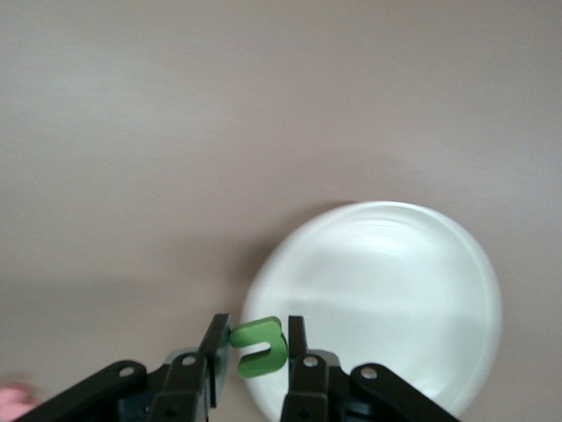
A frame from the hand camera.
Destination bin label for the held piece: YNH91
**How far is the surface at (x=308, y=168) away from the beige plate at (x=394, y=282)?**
approximately 11.5 cm

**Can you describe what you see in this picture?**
A black two-fingered gripper holds a small green S-shaped piece next to a round white dish on a plain pale surface, with part of something pink at the lower left edge.

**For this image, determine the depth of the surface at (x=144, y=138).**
approximately 23.8 cm

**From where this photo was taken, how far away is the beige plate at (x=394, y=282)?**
approximately 27.3 cm

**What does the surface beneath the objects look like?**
A plain, smooth, light beige-grey surface

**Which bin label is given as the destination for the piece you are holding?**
YNH91

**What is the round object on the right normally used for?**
It is normally used for holding or serving food.

